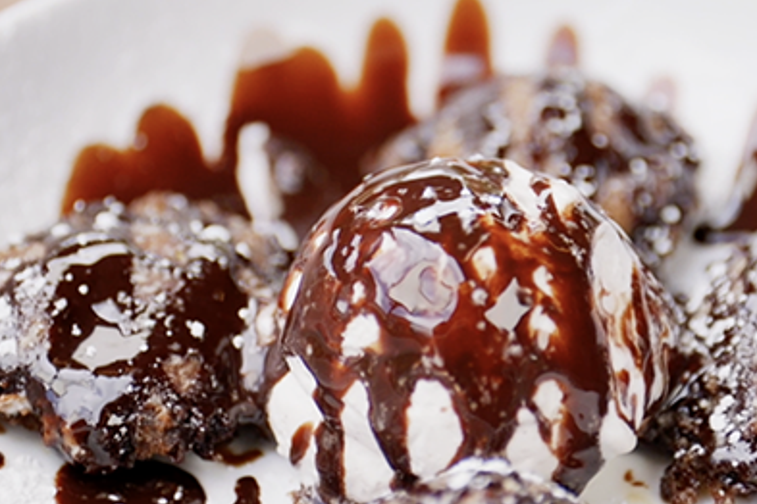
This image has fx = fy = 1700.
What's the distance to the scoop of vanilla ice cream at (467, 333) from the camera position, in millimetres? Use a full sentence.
The distance between the lens and the scoop of vanilla ice cream at (467, 333) is 239 mm.

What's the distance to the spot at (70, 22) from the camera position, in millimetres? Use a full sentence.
The distance between the lens and the spot at (70, 22) is 310 mm.

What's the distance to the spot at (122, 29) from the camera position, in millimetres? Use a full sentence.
The distance between the lens and the spot at (122, 29) is 317 mm.

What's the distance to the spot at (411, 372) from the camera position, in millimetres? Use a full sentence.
The distance between the lens and the spot at (411, 372) is 240 mm.

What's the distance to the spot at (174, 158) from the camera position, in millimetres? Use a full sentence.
The distance between the lens and the spot at (174, 158) is 312 mm.

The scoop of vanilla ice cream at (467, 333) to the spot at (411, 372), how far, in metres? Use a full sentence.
The straight-line distance between the scoop of vanilla ice cream at (467, 333) and the spot at (411, 372) is 0.010 m.

